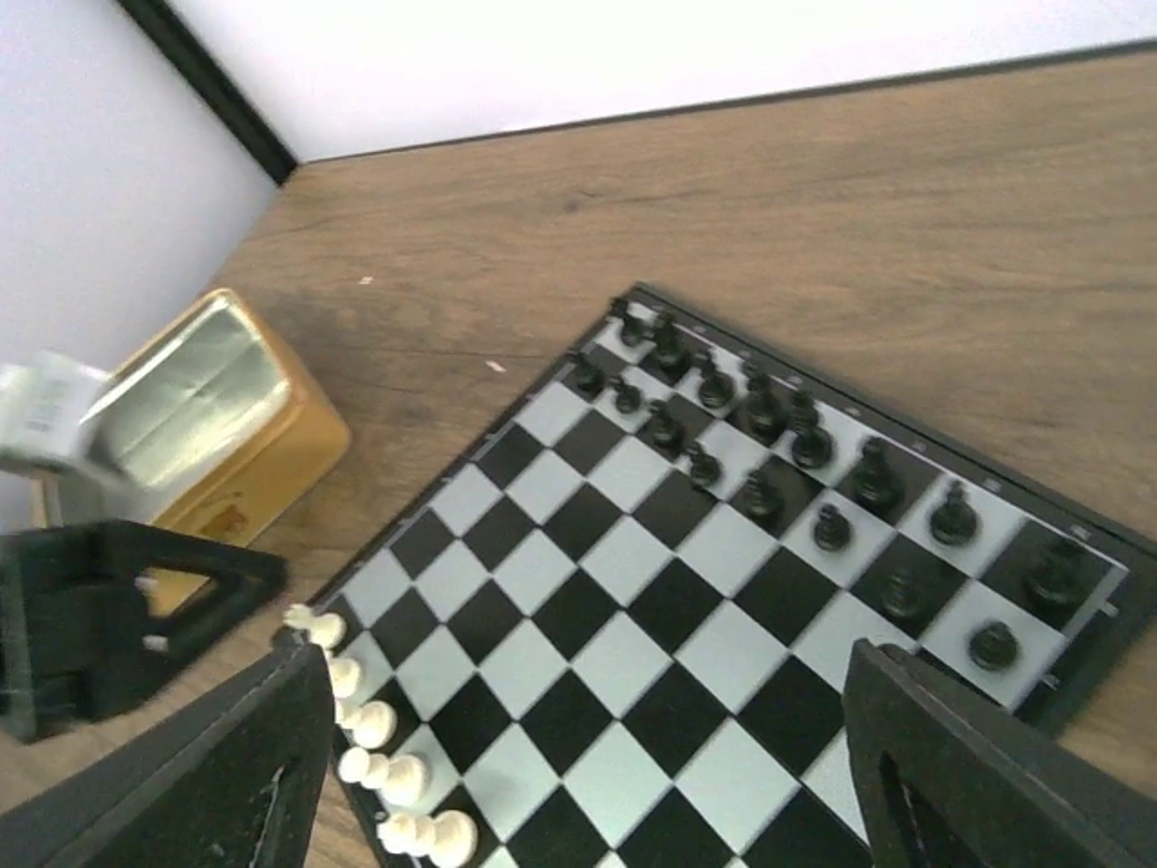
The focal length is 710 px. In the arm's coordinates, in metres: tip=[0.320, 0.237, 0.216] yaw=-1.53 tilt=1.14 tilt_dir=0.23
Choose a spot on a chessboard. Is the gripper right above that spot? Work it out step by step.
Chessboard: pixel (615, 597)
Spot straight below the gripper: (797, 861)
Error right in the picture ≈ -0.058 m
Error up in the picture ≈ 0.101 m
Picture right, in the arm's axes = (cos(yaw), sin(yaw)) = (cos(-1.53), sin(-1.53)) = (0.041, -0.999)
Picture up, in the arm's axes = (-sin(yaw), cos(yaw)) = (0.999, 0.041)
Move = error right · picture right + error up · picture up = -0.058 · (0.041, -0.999) + 0.101 · (0.999, 0.041) = (0.099, 0.062) m
New position = tip + move = (0.320, 0.237) + (0.099, 0.062) = (0.419, 0.299) m
Distance to move = √(0.099² + 0.062²) = 0.117 m
Lined up (within 0.02 m)? 0.117 ≥ 0.02, so no
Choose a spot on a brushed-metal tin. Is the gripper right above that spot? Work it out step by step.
Brushed-metal tin: pixel (272, 454)
Spot straight below the gripper: (797, 861)
Error right in the picture ≈ -0.262 m
Error up in the picture ≈ 0.217 m
Picture right, in the arm's axes = (cos(yaw), sin(yaw)) = (cos(-1.53), sin(-1.53)) = (0.041, -0.999)
Picture up, in the arm's axes = (-sin(yaw), cos(yaw)) = (0.999, 0.041)
Move = error right · picture right + error up · picture up = -0.262 · (0.041, -0.999) + 0.217 · (0.999, 0.041) = (0.206, 0.271) m
New position = tip + move = (0.320, 0.237) + (0.206, 0.271) = (0.526, 0.508) m
Distance to move = √(0.206² + 0.271²) = 0.340 m
Lined up (within 0.02 m)? 0.340 ≥ 0.02, so no
